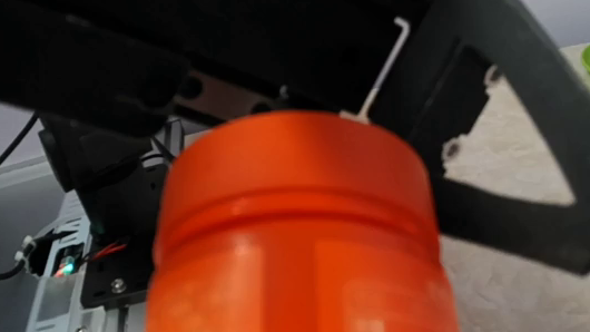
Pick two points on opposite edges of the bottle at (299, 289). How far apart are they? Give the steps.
Physical span ≈ 4.6 cm
Edge pixels: (150, 289), (450, 289)
Apparent span = 450 - 150 = 300 px
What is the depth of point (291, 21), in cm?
12.3
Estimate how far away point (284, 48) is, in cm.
12.6
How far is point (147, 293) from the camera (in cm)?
42.2
